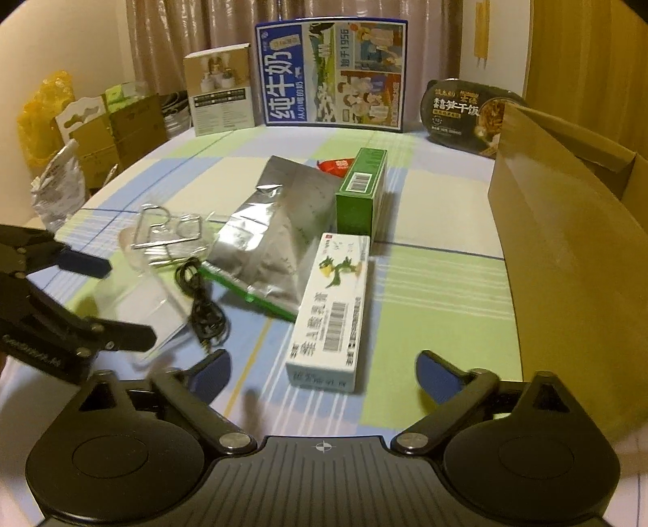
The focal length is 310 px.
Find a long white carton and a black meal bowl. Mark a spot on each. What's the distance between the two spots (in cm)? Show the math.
Long white carton: at (332, 308), depth ≈ 18.7 cm
Black meal bowl: at (466, 114), depth ≈ 41.8 cm
Offset in the image plane ≈ 38.3 cm
Depth offset = 41.8 − 18.7 = 23.1 cm
Straight-line distance = √(offset in the image plane² + depth offset²) = √(38.3² + 23.1²) = 44.7 cm
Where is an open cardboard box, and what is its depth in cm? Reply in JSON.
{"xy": [567, 243], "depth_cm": 12.8}
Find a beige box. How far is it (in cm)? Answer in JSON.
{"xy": [221, 89], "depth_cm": 49.7}
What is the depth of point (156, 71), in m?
1.323
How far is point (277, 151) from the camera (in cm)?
45.6
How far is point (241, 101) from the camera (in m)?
0.523
